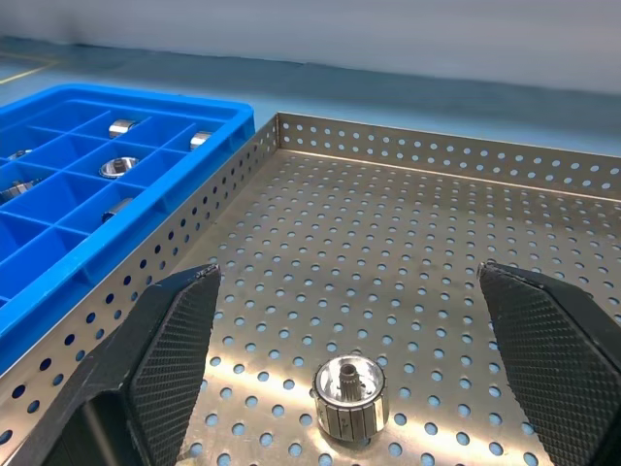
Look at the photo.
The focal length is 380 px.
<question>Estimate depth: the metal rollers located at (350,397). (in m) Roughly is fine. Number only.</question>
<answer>0.18</answer>
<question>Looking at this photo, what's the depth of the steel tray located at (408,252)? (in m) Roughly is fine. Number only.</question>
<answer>0.30</answer>
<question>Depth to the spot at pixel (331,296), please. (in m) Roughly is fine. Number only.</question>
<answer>0.27</answer>
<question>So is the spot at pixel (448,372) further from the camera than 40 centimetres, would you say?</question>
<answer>no</answer>
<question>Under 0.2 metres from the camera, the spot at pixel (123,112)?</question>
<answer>no</answer>
